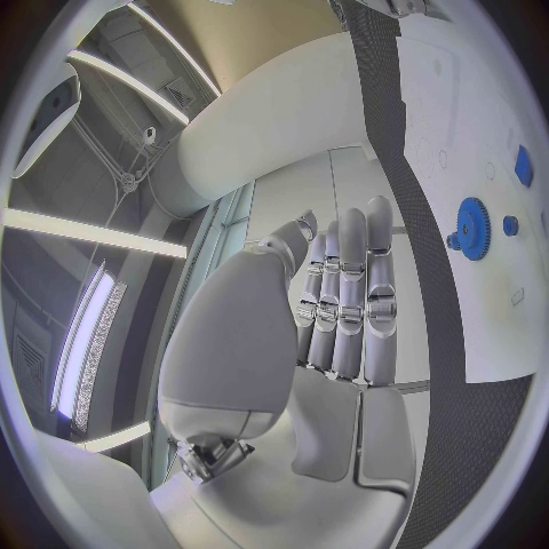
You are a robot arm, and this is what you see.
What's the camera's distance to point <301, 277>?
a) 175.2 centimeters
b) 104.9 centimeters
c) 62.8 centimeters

b

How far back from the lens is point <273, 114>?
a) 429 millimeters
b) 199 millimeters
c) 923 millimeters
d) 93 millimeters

c

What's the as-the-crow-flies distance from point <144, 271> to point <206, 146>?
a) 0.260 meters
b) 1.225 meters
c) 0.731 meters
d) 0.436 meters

b

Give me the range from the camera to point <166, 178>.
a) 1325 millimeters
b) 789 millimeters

a

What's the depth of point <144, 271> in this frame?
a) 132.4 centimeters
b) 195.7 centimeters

a

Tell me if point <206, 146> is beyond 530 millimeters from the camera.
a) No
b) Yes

b

